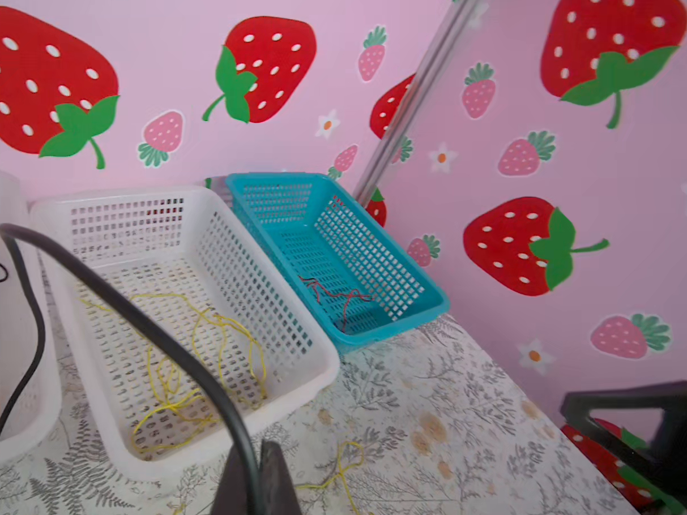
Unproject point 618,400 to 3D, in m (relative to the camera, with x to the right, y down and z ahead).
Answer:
(0.163, 0.082, 0.284)

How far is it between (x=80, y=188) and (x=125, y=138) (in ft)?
0.340

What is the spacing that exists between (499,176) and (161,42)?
0.640m

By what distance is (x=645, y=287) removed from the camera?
2.277 feet

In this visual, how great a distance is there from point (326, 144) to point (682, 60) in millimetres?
524

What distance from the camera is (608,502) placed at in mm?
671

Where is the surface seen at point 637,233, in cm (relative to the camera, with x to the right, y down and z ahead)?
(42.5, -3.7, 69.0)

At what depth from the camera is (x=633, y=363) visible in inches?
28.25

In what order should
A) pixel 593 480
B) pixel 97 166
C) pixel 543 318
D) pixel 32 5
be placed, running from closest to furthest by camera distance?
pixel 32 5
pixel 97 166
pixel 593 480
pixel 543 318

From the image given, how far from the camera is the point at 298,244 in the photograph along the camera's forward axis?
2.473 ft

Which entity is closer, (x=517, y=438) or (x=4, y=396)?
(x=4, y=396)

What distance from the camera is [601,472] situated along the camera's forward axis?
770mm

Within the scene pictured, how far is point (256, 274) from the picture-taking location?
515 millimetres

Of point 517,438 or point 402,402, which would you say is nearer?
point 402,402

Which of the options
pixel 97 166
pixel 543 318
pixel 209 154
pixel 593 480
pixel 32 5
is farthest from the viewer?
pixel 543 318

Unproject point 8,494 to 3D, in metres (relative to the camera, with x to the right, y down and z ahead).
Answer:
(-0.298, 0.200, 0.287)

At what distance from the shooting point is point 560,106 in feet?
2.392

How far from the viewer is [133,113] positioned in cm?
50.3

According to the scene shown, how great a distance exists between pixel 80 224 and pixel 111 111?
0.532ft

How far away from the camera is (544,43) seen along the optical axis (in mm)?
731

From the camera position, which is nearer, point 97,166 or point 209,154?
point 97,166

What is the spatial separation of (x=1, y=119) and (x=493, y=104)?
81.3 cm

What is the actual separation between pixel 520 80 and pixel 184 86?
591 mm
